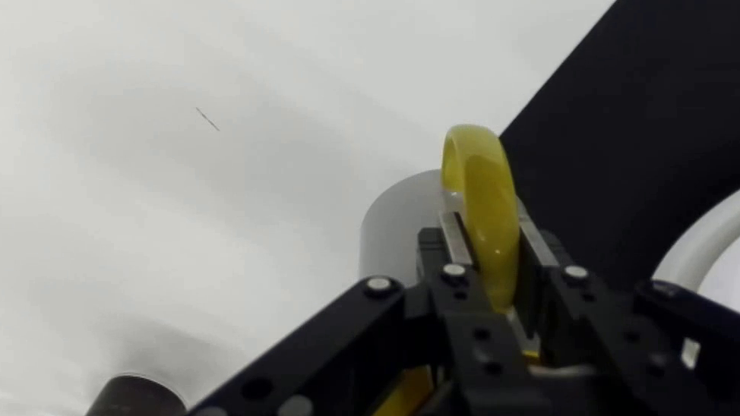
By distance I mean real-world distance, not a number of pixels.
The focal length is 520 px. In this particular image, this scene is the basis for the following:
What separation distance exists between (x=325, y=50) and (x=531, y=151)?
0.14 metres

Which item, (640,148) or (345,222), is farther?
(345,222)

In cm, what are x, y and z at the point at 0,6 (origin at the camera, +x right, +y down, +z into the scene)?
(-22.7, -12.4, 32.0)

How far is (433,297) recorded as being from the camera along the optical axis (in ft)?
0.38

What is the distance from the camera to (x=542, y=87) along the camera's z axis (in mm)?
300

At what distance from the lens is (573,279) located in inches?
4.75

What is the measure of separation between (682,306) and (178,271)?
1.276 ft

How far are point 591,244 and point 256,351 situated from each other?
0.30 m

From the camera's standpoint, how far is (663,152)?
1.021 feet

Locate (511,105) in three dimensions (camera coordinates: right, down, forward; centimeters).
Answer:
(8.6, -6.2, 30.9)

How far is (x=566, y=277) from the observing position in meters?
0.12

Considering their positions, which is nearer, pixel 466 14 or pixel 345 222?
pixel 466 14

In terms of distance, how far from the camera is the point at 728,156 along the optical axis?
30.6cm

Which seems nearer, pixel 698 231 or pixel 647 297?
pixel 647 297

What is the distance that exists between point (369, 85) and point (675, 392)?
26.0 centimetres

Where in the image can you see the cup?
(397, 228)

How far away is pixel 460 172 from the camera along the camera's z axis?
16.6 centimetres

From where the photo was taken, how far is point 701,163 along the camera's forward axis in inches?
12.25
